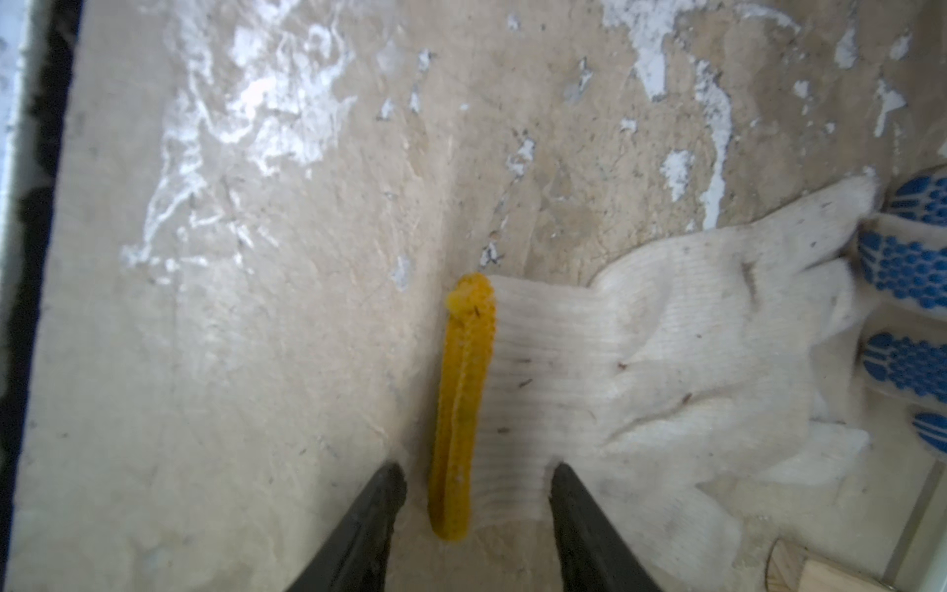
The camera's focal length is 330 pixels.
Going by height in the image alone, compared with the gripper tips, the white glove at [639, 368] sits higher.
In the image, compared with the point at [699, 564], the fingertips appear higher.
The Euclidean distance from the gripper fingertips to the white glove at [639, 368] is 6 centimeters.
